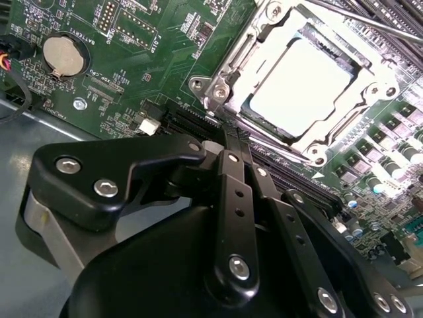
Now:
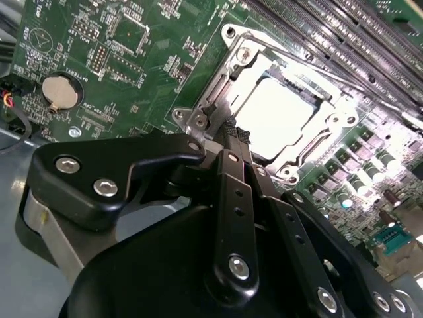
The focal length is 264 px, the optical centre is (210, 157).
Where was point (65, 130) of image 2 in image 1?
[69, 101]
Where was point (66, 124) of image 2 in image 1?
[70, 95]
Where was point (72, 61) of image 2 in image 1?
[77, 20]
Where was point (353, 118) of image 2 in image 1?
[393, 89]
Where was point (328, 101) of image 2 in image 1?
[368, 68]
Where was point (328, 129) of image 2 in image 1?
[364, 102]
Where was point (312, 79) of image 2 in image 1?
[350, 43]
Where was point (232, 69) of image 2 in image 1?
[259, 30]
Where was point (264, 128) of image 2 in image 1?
[293, 100]
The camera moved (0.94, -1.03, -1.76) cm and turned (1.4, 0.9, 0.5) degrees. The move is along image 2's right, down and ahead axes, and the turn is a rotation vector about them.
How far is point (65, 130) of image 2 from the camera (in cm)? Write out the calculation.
In image 1: (69, 101)
Lens distortion: small
Corrected for the turn = (69, 101) rotated by (-1.4, -0.9, -0.5) degrees = (64, 109)
Parallax in y = 109 - 130 = -21 px
Pixels from centre = 109 - 157 = -48 px
Depth = (focal length × move down - pixels from centre × move ahead) / parallax = (264 × (-1.03) - (-48) × (-1.76)) / (-21) = (-271.92 - 84.48) / (-21) = -356.4 / (-21) = 17.0 cm
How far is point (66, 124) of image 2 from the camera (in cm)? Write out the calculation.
In image 1: (70, 95)
Lens distortion: small
Corrected for the turn = (70, 95) rotated by (-1.4, -0.9, -0.5) degrees = (65, 103)
Parallax in y = 103 - 124 = -21 px
Pixels from centre = 103 - 157 = -54 px
Depth = (focal length × move down - pixels from centre × move ahead) / parallax = (264 × (-1.03) - (-54) × (-1.76)) / (-21) = (-271.92 - 95.04) / (-21) = -366.96 / (-21) = 17.5 cm
